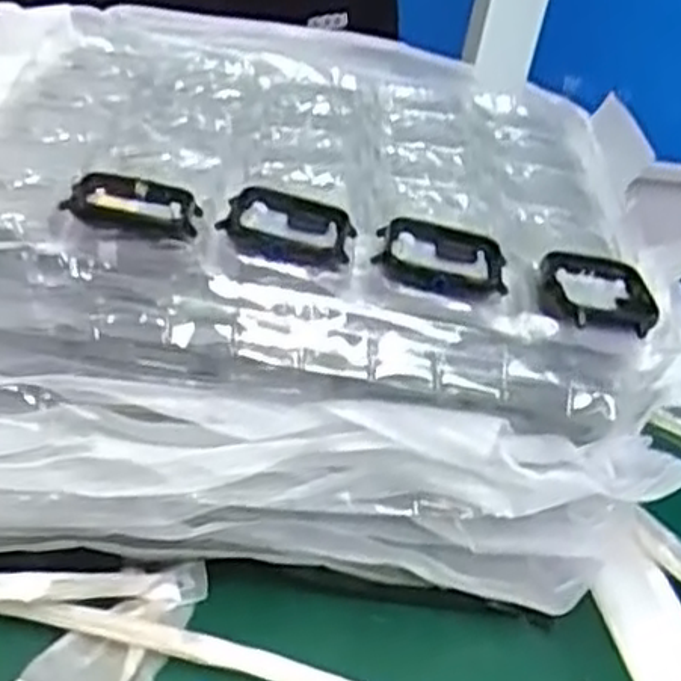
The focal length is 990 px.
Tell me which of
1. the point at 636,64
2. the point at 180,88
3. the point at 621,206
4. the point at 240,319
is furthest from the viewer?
the point at 636,64

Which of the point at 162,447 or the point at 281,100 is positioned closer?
the point at 162,447

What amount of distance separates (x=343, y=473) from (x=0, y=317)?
0.143 metres

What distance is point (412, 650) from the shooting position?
16.52 inches

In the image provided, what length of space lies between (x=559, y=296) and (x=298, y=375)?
98mm

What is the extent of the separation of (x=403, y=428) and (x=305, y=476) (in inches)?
1.70

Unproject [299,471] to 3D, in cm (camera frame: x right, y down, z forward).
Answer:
(-1.6, 5.1, 38.2)

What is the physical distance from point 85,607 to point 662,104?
1.014 meters

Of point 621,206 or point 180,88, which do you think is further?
point 180,88

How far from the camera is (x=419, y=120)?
0.517 m

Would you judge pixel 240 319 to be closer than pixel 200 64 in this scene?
Yes

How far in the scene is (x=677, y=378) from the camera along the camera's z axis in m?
0.374

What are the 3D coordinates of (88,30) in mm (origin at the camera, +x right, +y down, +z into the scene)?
(-139, -169, 554)

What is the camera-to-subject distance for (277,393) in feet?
1.239

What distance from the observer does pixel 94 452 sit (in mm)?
378

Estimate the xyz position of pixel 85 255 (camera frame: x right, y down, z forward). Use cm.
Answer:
(-9.1, -3.0, 35.3)

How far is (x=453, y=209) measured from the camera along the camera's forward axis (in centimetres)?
43.2

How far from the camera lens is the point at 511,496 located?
0.395m

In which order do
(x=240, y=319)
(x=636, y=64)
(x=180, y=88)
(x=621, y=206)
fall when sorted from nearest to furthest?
(x=240, y=319), (x=621, y=206), (x=180, y=88), (x=636, y=64)

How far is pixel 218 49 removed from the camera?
57.7 centimetres

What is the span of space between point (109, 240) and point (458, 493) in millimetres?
165

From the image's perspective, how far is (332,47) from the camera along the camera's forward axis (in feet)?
1.958

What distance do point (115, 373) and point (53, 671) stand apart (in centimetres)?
11.6
